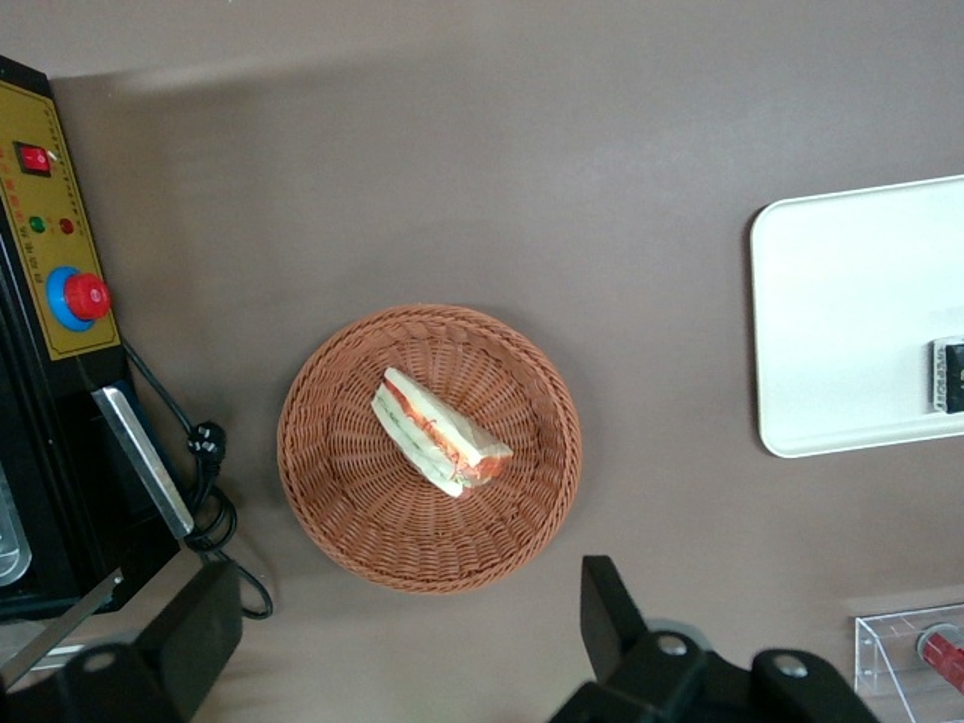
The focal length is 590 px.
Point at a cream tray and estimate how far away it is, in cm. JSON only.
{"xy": [844, 332], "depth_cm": 59.6}
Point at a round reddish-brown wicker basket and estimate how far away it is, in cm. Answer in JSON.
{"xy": [347, 512], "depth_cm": 60.7}
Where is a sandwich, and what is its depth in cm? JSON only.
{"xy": [437, 437], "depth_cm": 50.8}
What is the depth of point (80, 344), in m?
0.517
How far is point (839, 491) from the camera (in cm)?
63.1
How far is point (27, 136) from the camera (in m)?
0.496
